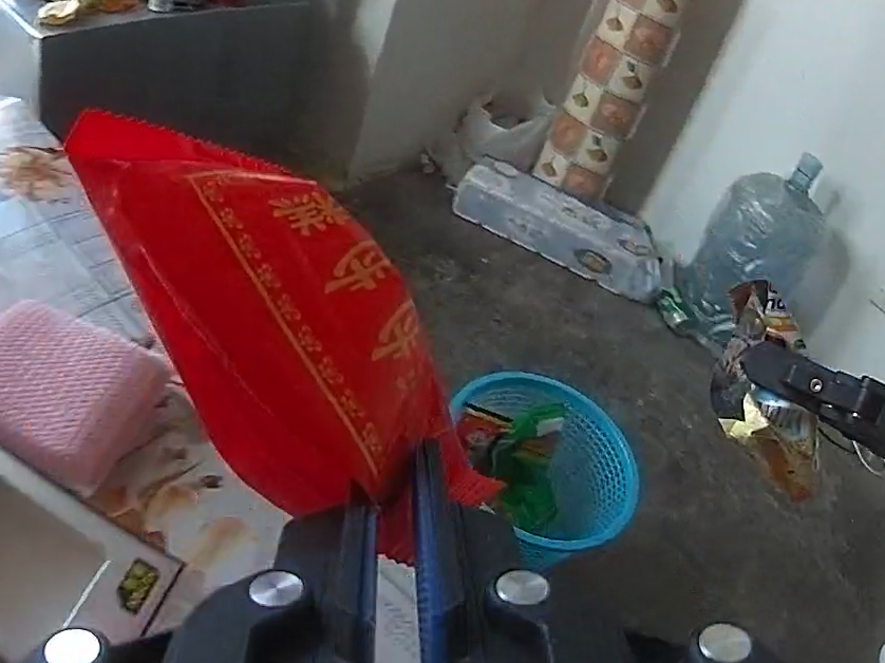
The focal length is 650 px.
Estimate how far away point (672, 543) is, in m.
0.942
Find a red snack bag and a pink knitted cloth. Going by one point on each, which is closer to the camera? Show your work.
Red snack bag: at (287, 324), depth ~ 9.9 cm
Pink knitted cloth: at (53, 386), depth ~ 28.2 cm
Depths: 9.9 < 28.2
Closer: red snack bag
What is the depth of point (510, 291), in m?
1.334
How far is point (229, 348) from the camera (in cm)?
9.6
